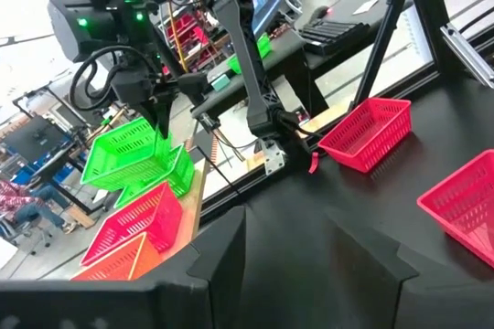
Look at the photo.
1. Would the right arm have the shorter reach to the orange basket at (140,260), if arms stood at the photo's left and right edges?
[A] yes
[B] no
[B] no
2. If the red basket at (366,147) is the target, which direction of camera turn would worsen the aim, right or left?
[A] left
[B] right
[A] left
